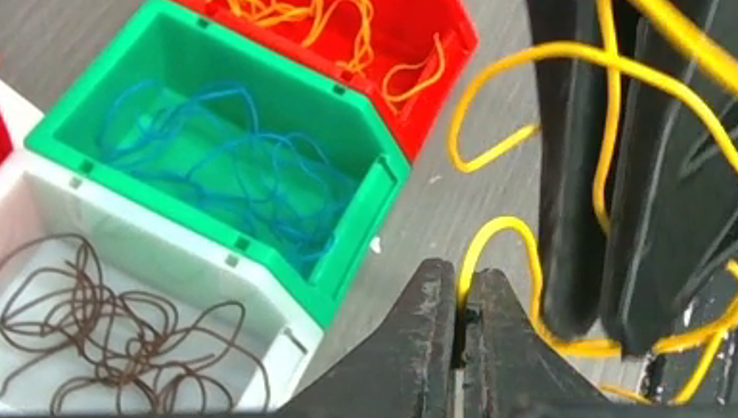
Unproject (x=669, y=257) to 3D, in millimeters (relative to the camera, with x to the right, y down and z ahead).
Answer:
(59, 10, 157)

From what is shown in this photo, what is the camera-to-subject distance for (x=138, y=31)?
1.580 feet

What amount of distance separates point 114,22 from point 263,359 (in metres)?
0.267

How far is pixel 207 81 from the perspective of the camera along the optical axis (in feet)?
1.721

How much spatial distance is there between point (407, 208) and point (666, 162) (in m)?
0.394

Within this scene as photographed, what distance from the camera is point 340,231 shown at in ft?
1.579

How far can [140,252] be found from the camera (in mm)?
461

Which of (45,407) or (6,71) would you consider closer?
(45,407)

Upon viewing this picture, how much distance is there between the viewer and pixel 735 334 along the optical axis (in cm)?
54.4

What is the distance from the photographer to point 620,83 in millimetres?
170

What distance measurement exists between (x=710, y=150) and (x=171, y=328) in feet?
1.249

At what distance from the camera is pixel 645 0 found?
0.159m

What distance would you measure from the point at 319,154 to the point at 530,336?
43.7 centimetres

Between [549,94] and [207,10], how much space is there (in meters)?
0.357

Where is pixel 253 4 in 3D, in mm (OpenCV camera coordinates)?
(-76, -138, 565)

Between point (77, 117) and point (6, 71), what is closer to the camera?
point (77, 117)

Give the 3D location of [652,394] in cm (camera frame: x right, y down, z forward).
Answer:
(18.2, 11.8, 51.7)

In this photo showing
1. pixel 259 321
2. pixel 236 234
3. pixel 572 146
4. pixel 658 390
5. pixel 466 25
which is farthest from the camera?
pixel 466 25

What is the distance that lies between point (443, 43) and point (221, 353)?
0.246m

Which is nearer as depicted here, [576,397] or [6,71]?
[576,397]

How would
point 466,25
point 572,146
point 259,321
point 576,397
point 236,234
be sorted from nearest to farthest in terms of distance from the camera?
point 576,397
point 572,146
point 236,234
point 259,321
point 466,25

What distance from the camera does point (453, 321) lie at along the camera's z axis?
0.114 meters

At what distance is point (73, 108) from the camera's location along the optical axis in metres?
0.453
